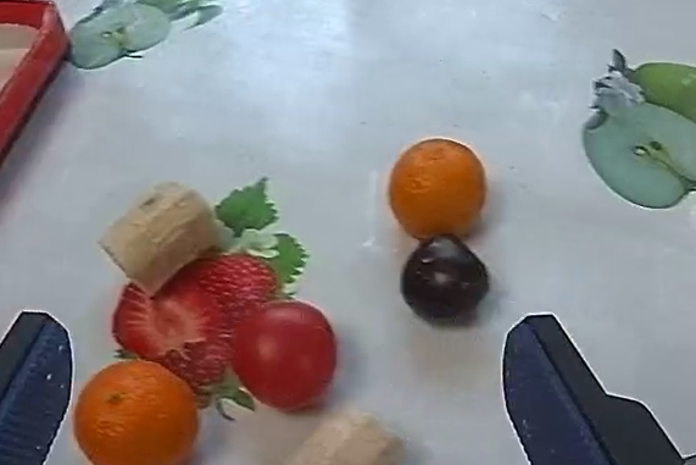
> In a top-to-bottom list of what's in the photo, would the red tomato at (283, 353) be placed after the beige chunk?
no
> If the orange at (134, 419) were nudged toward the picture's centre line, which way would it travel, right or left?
right
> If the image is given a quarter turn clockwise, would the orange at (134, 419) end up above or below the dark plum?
above
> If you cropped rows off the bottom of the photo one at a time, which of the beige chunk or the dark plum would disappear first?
the beige chunk
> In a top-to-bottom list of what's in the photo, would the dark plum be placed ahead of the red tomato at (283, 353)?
yes
